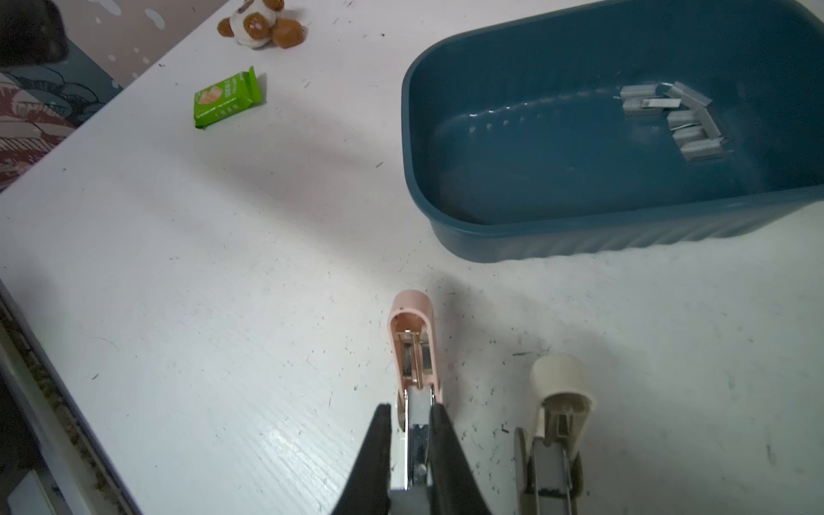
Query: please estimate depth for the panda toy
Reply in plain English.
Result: The camera's distance to the panda toy comes out to 36 centimetres.
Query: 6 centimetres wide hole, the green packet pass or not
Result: yes
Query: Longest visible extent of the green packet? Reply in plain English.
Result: Tip to tip, the green packet measures about 8 centimetres.
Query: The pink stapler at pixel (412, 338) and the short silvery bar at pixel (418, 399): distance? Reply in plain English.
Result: Taking depth into account, the pink stapler and the short silvery bar are 3 centimetres apart.
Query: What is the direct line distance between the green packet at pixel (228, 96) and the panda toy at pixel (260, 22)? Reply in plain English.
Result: The real-world distance between the green packet and the panda toy is approximately 11 centimetres.
